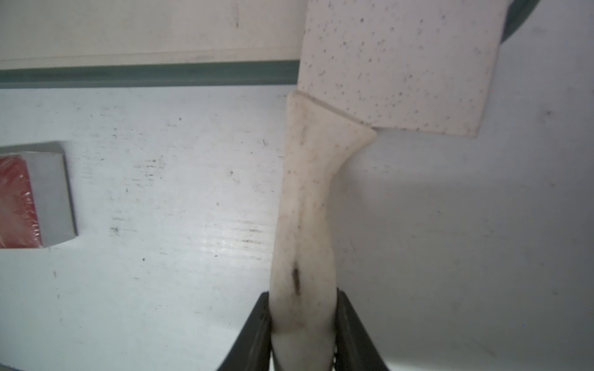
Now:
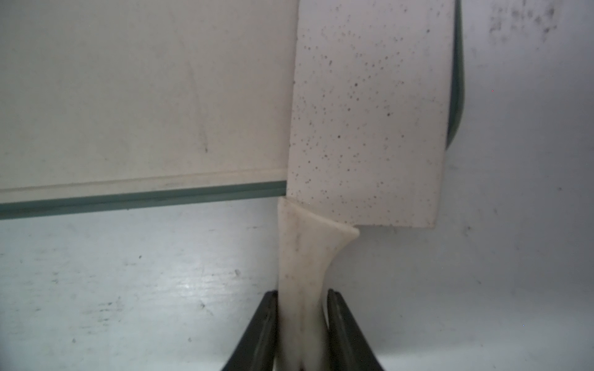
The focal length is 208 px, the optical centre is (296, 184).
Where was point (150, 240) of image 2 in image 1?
[189, 104]
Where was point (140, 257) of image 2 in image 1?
[180, 120]
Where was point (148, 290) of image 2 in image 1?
[185, 152]
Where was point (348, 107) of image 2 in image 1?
out of view
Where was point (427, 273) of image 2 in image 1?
[477, 166]
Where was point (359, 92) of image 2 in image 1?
out of view
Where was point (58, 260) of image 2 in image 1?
[117, 116]
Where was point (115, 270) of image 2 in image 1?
[160, 130]
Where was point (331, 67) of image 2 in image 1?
out of view
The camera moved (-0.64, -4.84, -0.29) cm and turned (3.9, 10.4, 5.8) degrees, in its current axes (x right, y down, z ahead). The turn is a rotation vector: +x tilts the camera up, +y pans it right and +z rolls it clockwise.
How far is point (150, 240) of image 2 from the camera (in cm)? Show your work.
In image 1: (189, 104)
Lens distortion: small
Corrected for the turn = (189, 104) rotated by (-3.9, -10.4, -5.8) degrees = (131, 125)
Shift in y = 125 - 240 = -115 px
Pixels from centre = 125 - 184 = -59 px
Depth = (focal length * move down - pixels from centre * move ahead) / shift = (208 * (-4.84) - (-59) * (-0.29)) / (-115) = (-1006.72 - 17.11) / (-115) = -1023.83 / (-115) = 8.9 cm
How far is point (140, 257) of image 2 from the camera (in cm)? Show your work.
In image 1: (180, 120)
Lens distortion: small
Corrected for the turn = (180, 120) rotated by (-3.9, -10.4, -5.8) degrees = (121, 143)
Shift in y = 143 - 257 = -114 px
Pixels from centre = 143 - 184 = -41 px
Depth = (focal length * move down - pixels from centre * move ahead) / shift = (208 * (-4.84) - (-41) * (-0.29)) / (-114) = (-1006.72 - 11.89) / (-114) = -1018.61 / (-114) = 8.9 cm
